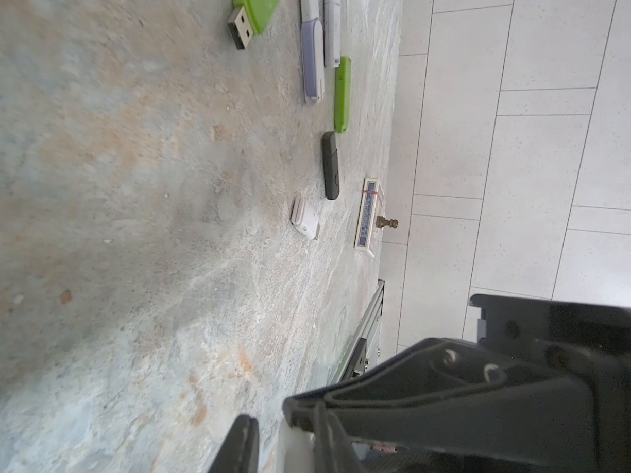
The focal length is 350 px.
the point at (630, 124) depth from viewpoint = 56.0 cm.
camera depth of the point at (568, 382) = 10.7 cm.
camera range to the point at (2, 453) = 7.7 cm.
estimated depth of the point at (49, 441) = 8.8 cm.
